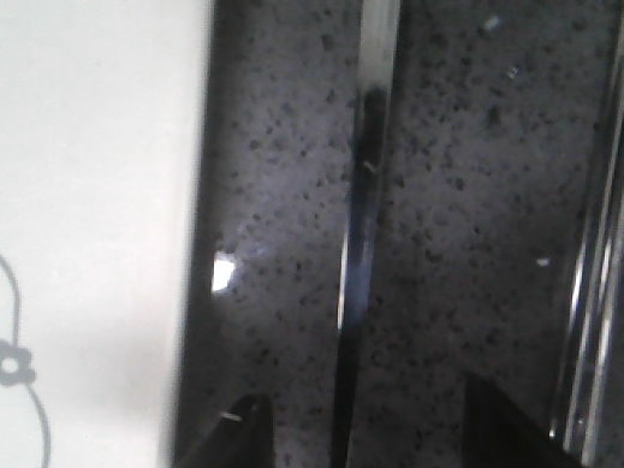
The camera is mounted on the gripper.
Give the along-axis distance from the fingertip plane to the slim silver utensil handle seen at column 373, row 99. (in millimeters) approx. 41 millimeters
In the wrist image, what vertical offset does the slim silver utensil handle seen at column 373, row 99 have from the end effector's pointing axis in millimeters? up 61 millimeters
